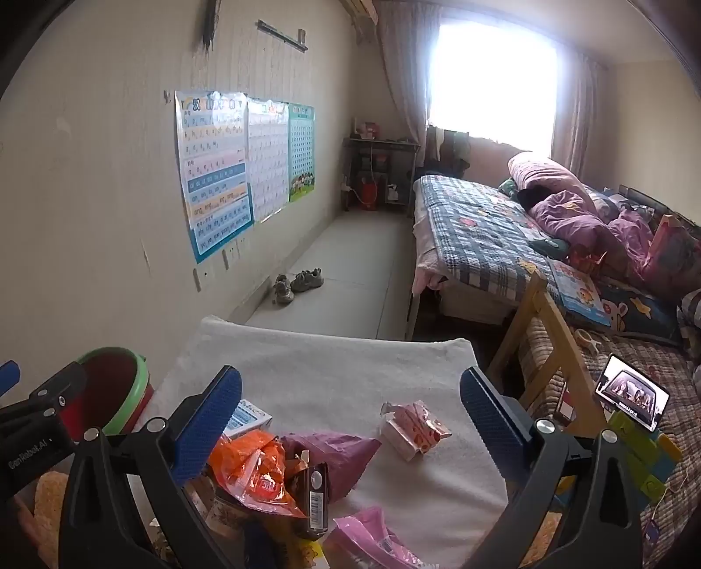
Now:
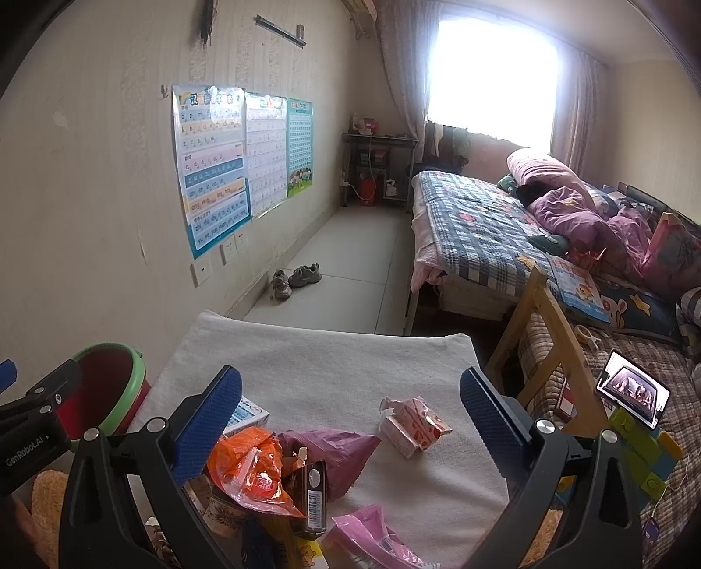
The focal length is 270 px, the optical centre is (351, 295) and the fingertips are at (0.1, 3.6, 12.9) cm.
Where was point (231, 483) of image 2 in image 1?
[236, 484]
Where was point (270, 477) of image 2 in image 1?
[273, 479]
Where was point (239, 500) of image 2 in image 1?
[243, 501]
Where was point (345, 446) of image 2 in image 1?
[346, 449]
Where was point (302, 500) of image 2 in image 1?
[304, 502]
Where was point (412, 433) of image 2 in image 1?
[413, 437]
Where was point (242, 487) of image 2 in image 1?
[246, 488]
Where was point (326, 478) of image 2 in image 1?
[327, 480]
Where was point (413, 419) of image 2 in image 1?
[414, 422]
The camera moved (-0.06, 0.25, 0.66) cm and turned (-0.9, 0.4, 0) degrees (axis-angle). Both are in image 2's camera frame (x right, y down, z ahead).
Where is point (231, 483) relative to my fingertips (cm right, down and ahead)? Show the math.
Match in image 1: (236, 484)
Lens distortion: too large to triangulate
Estimated depth ≈ 15.0 cm
Right of the camera ≈ -8.9 cm
Down from the camera ≈ 14.0 cm
Offset = (right, down, depth) − fingertips = (-8.9, 14.0, 15.0) − (0.1, 3.6, 12.9) = (-9.0, 10.4, 2.1) cm
Between the fingers? no
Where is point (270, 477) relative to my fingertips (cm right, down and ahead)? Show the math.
Match in image 1: (273, 479)
Lens distortion: too large to triangulate
Estimated depth ≈ 17.8 cm
Right of the camera ≈ -6.7 cm
Down from the camera ≈ 15.0 cm
Offset = (right, down, depth) − fingertips = (-6.7, 15.0, 17.8) − (0.1, 3.6, 12.9) = (-6.8, 11.4, 4.9) cm
Between the fingers? no
